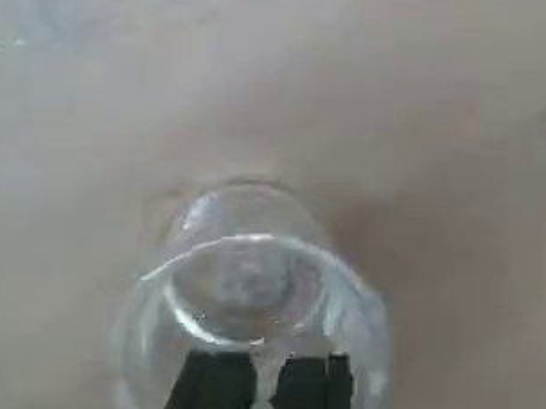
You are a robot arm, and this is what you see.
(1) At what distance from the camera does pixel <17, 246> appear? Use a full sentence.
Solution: Looking through the camera, pixel <17, 246> is about 28.9 cm away.
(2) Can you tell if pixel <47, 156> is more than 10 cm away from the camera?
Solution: Yep
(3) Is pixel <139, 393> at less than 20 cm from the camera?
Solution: Nope
